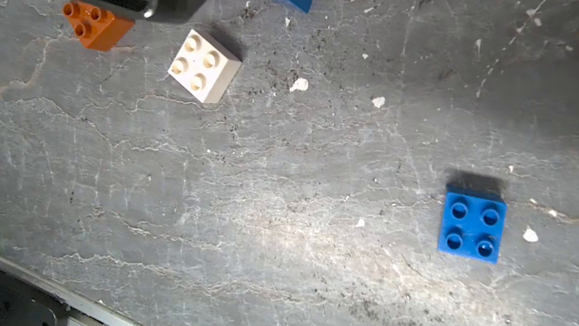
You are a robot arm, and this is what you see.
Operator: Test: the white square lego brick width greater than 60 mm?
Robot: No.
